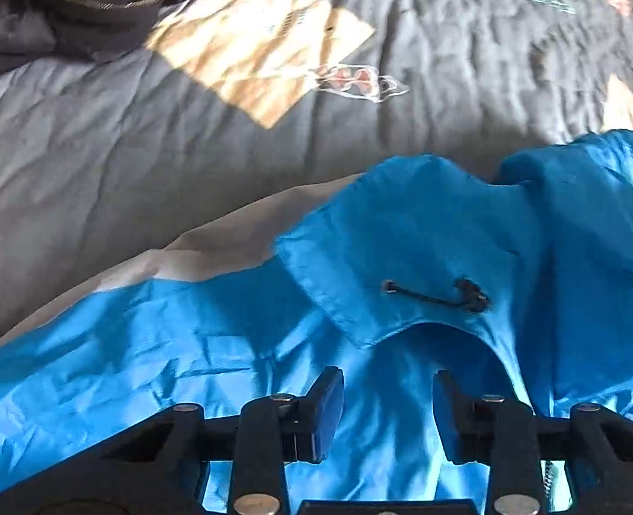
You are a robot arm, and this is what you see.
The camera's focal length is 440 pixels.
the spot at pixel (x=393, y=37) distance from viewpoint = 43.5 cm
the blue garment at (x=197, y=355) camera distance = 24.1 cm
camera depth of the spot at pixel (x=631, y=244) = 22.8 cm
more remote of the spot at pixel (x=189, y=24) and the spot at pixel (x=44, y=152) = the spot at pixel (x=189, y=24)
